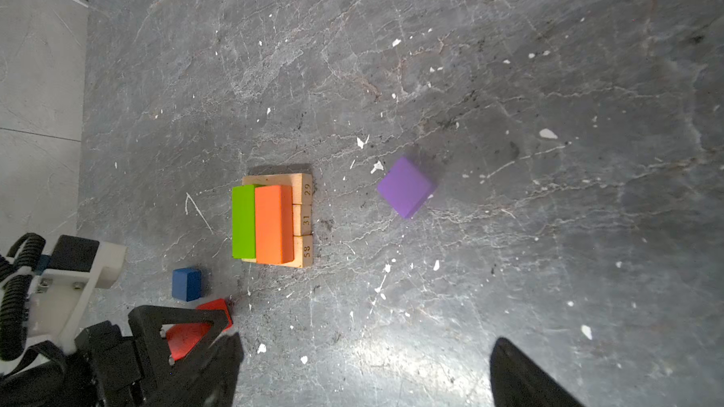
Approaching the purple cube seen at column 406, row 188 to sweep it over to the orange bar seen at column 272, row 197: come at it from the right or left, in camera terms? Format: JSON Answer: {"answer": "right"}
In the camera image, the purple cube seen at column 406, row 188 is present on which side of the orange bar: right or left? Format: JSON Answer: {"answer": "right"}
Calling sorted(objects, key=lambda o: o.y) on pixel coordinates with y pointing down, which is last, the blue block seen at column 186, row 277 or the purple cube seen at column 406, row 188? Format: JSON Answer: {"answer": "the blue block"}
